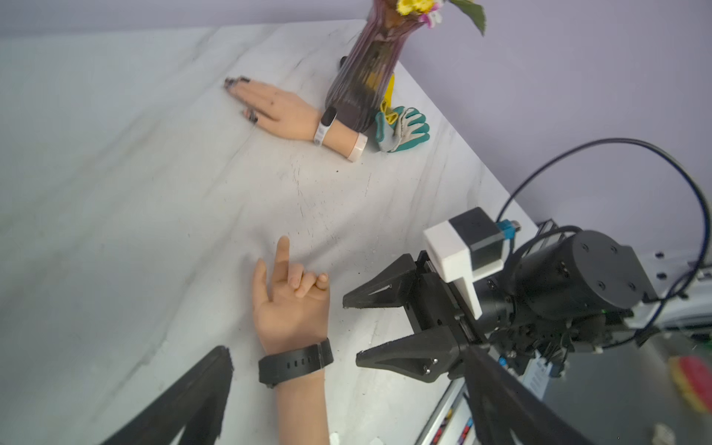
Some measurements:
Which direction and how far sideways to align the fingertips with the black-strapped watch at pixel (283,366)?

6.1 cm left

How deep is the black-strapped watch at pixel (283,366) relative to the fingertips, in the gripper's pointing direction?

roughly 8.5 cm

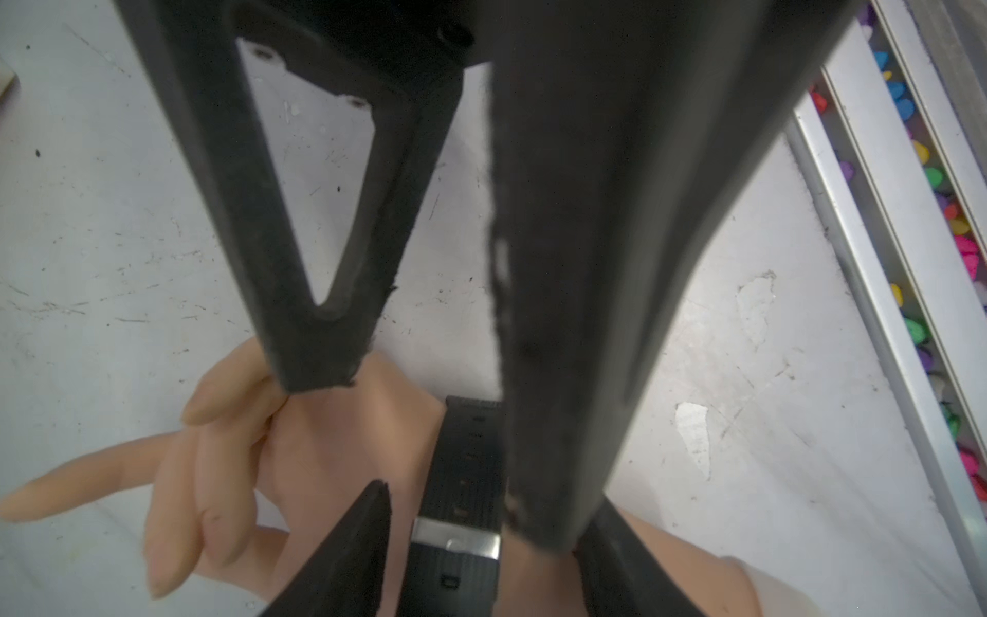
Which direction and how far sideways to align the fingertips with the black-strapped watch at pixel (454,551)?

0.8 cm left

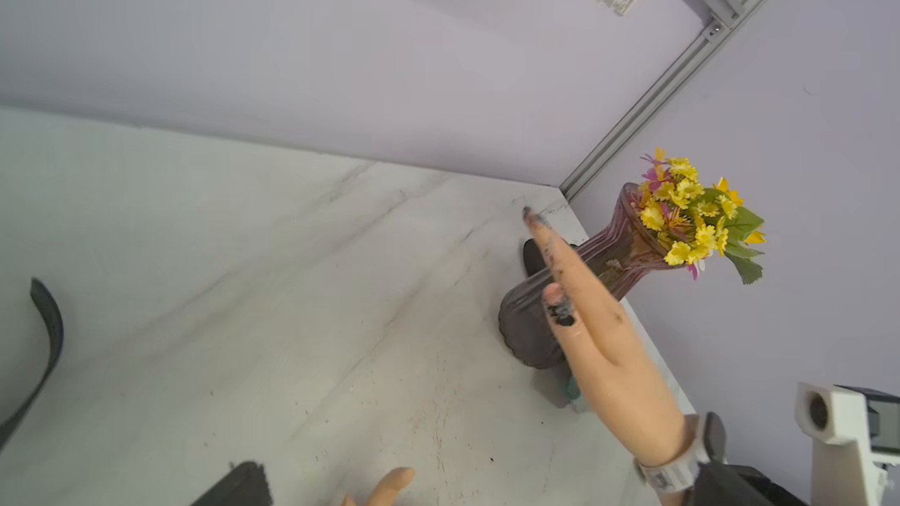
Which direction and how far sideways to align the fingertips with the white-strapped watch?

11.7 cm right

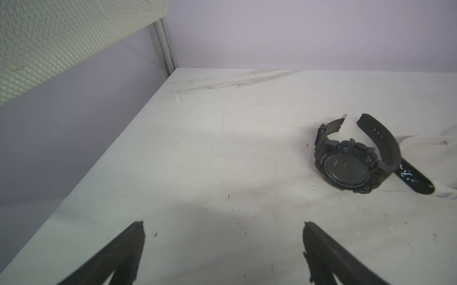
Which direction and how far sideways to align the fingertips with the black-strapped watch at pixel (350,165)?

12.4 cm right

